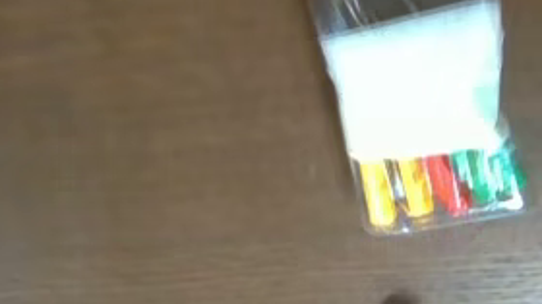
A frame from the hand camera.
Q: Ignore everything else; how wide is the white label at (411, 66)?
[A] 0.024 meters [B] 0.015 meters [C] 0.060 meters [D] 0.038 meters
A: C
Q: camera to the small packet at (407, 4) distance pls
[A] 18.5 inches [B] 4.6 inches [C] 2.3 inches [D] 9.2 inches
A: D
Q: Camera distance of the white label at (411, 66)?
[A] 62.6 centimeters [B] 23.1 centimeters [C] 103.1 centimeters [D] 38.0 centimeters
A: B
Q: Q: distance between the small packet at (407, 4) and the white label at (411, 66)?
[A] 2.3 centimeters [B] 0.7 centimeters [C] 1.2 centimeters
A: A
